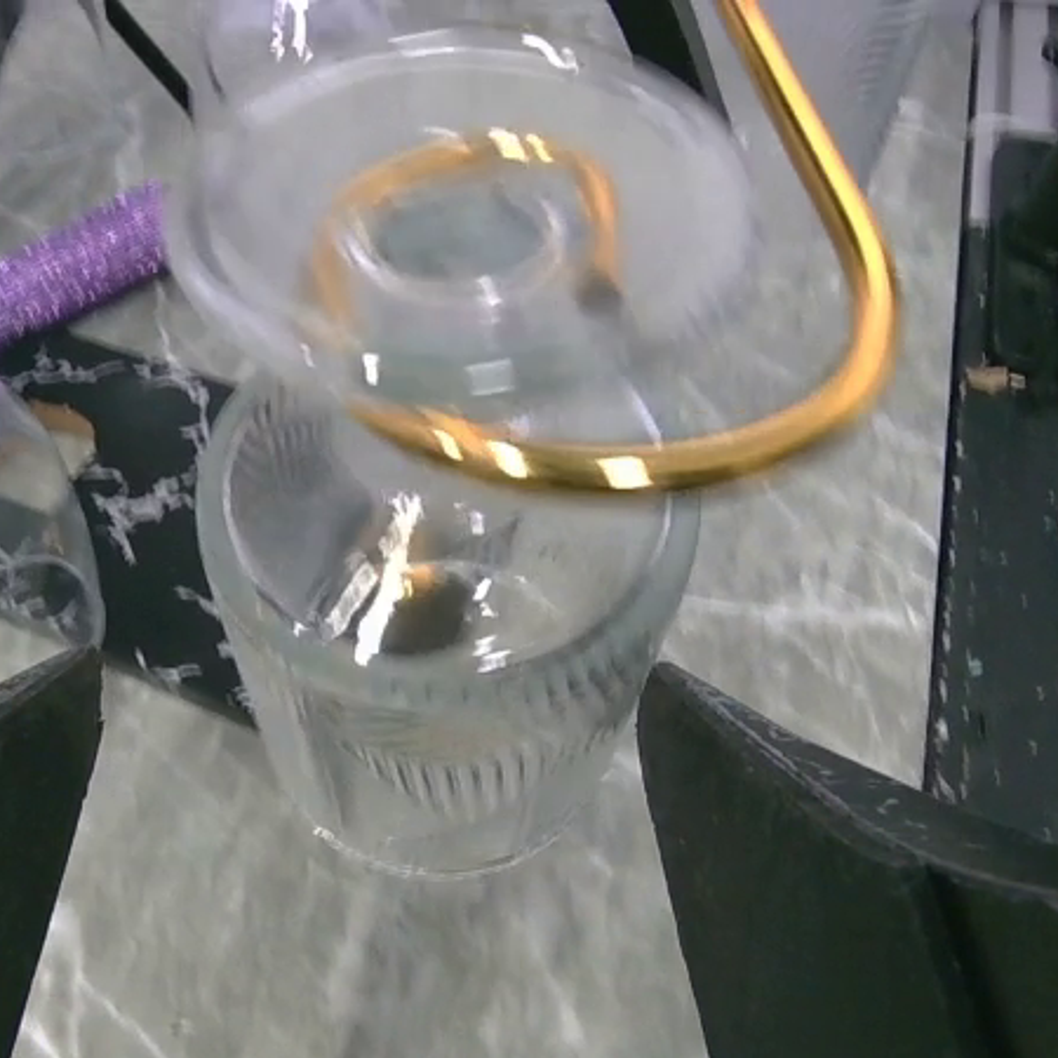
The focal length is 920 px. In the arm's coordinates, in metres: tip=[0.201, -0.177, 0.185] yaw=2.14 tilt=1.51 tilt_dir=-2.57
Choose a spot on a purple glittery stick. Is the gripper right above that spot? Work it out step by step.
Purple glittery stick: pixel (90, 259)
Spot straight below the gripper: (420, 954)
Gap right in the image ≈ -0.162 m
Gap up in the image ≈ 0.320 m
Image right, in the arm's axes = (cos(yaw), sin(yaw)) = (cos(2.14), sin(2.14)) = (-0.539, 0.842)
Image up, in the arm's axes = (-sin(yaw), cos(yaw)) = (-0.842, -0.539)
Move = gap right × image right + gap up × image up = -0.162 × (-0.539, 0.842) + 0.320 × (-0.842, -0.539) = (-0.182, -0.309) m
New position = tip + move = (0.201, -0.177) + (-0.182, -0.309) = (0.019, -0.486) m
Length of the move = √((-0.182)² + (-0.309)²) = 0.359 m
Lined up (within 0.02 m)? 0.359 ≥ 0.02, so no
